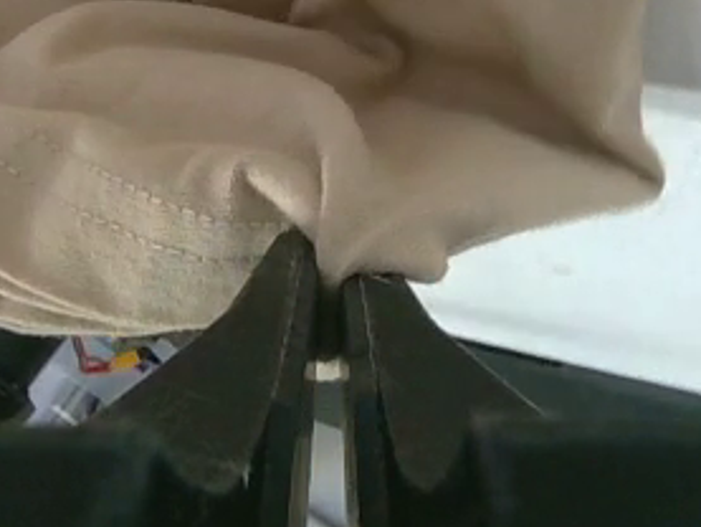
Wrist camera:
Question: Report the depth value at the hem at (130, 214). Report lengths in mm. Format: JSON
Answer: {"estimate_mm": 153}

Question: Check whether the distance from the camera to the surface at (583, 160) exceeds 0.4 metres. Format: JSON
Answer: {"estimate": false}

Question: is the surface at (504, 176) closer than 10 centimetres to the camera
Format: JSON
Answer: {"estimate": false}

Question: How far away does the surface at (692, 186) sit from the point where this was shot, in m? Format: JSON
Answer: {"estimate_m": 0.222}

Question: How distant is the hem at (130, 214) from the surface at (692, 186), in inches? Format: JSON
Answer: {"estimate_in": 5.1}

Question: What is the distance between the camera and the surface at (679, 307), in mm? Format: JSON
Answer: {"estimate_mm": 270}

